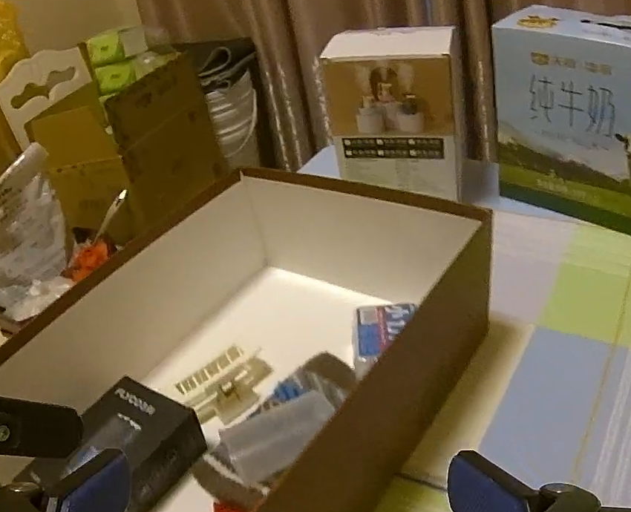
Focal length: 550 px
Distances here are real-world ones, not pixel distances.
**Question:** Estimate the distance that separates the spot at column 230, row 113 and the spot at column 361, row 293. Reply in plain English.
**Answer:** Looks like 1.15 m.

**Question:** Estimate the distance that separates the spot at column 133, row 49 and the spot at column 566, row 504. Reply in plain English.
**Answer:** Looks like 1.48 m.

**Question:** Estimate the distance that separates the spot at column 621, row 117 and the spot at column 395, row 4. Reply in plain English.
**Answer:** Looks like 1.11 m.

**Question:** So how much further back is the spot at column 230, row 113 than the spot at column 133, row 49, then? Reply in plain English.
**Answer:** by 0.20 m

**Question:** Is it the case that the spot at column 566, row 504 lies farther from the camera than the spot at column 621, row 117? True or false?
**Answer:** false

